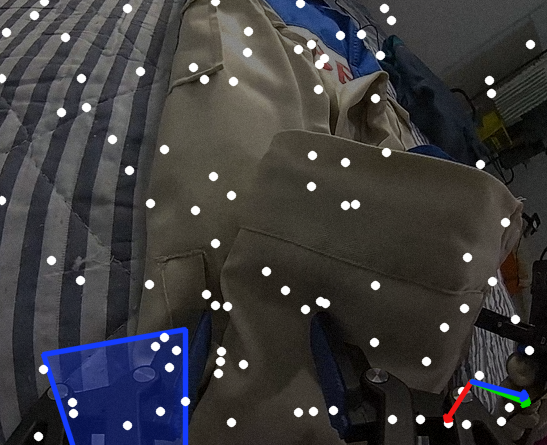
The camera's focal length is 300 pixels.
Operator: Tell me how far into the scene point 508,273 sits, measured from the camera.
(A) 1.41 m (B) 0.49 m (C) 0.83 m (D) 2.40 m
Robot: (A) 1.41 m
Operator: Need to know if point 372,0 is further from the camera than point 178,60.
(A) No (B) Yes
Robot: (B) Yes
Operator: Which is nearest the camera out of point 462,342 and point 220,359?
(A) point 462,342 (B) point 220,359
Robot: (A) point 462,342
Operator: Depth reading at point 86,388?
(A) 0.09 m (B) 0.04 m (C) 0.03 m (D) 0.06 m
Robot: (A) 0.09 m
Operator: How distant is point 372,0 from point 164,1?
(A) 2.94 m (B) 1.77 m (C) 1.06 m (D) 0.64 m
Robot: (B) 1.77 m
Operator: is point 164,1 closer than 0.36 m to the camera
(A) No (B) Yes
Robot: (B) Yes
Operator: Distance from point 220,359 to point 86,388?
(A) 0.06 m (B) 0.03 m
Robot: (A) 0.06 m
